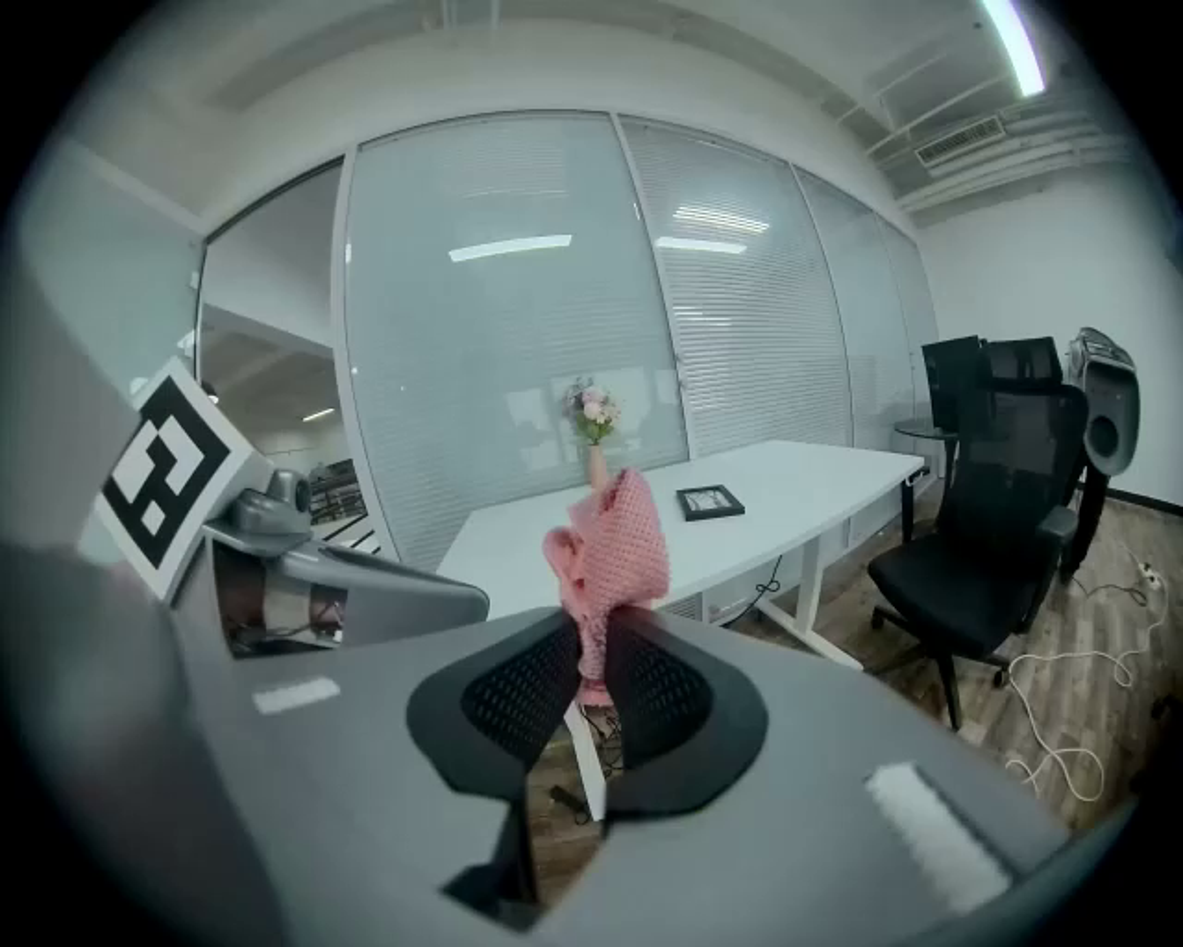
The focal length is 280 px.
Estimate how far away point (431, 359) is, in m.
0.724
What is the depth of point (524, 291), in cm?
74.8
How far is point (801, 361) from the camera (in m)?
0.964
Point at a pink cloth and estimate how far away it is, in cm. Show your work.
Location: (610, 561)
Edges: (561, 600), (669, 574)
Size in pixels = sqrt((669 - 561)^2 + (600 - 574)^2) = 111 px
Real size: about 4.3 cm
Depth = focal length * real size / size in pixels = 280 * 4.3 / 111 = 10.8 cm
